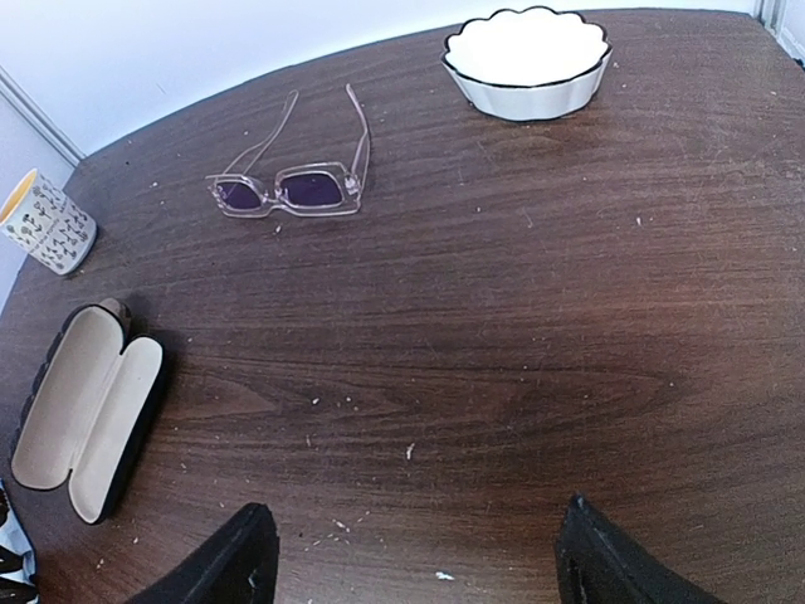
Q: Robot, how far forward along the approach axis is the case near (x=88, y=414) from your fingertips (cm)? Format: JSON
A: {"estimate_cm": 14.5}
Q: Is the gripper more to the left than the case near (x=88, y=414) is? Format: JSON
A: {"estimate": false}
Q: What is the projected distance from the fingertips to the white scalloped bowl near (x=532, y=63) along the approach direction (cm)? Format: JSON
A: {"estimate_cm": 32.7}
